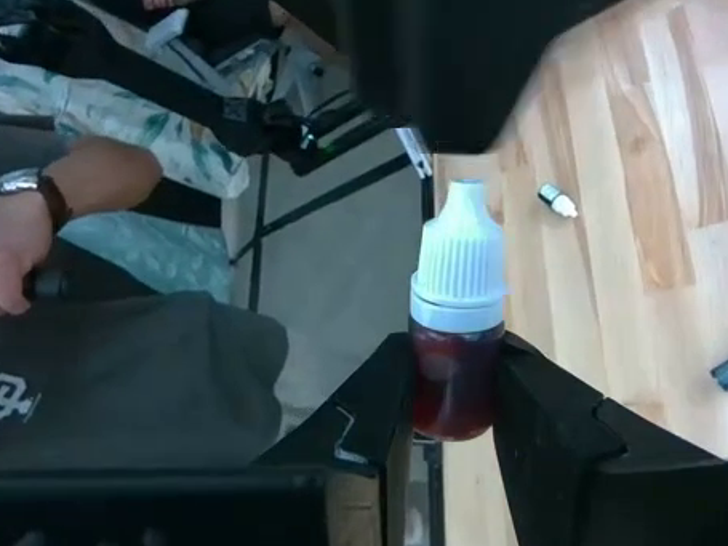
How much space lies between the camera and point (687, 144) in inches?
17.74

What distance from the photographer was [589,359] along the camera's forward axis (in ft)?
1.52

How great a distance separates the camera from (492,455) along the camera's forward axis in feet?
1.67

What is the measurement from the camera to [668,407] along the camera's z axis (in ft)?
1.33

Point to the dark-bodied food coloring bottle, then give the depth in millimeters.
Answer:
[458, 333], 90 millimeters

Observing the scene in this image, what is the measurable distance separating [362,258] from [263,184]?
3.225ft

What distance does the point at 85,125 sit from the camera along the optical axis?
8.171 ft

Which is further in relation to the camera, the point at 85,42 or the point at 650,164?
the point at 85,42

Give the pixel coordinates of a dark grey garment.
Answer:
(111, 380)

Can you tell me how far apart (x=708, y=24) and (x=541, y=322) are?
1.070 feet

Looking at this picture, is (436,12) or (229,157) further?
(229,157)

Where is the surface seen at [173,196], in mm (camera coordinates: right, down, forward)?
(-956, -390, 2729)

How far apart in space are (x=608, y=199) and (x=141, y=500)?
530 mm

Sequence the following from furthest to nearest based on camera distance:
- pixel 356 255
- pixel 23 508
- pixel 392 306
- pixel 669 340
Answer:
1. pixel 356 255
2. pixel 392 306
3. pixel 669 340
4. pixel 23 508

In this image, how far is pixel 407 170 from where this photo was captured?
1998 mm

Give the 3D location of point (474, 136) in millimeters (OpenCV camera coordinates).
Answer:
(16, -19, 73)

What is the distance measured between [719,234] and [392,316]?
1.45 metres

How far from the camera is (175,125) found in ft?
9.17

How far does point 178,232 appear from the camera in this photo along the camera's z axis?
261.2cm
